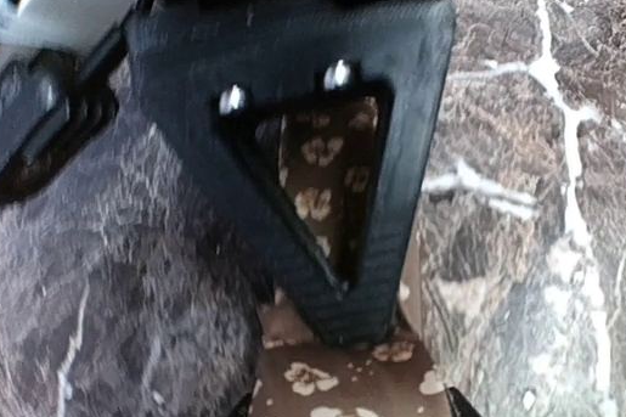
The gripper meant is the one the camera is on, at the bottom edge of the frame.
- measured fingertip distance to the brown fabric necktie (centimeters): 2
